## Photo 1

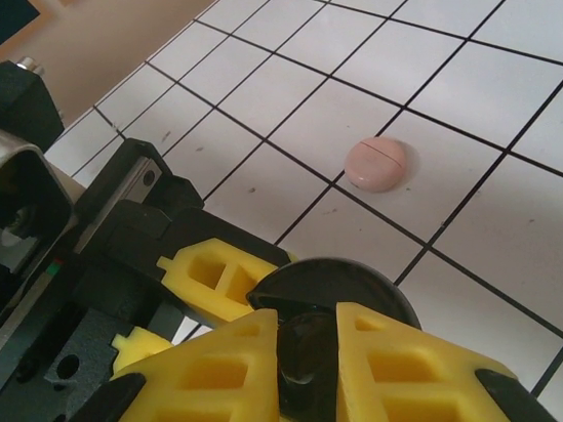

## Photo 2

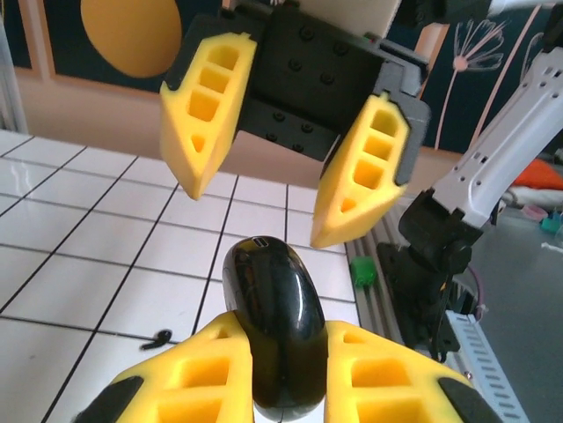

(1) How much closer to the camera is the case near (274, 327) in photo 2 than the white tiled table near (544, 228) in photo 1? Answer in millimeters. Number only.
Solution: 195
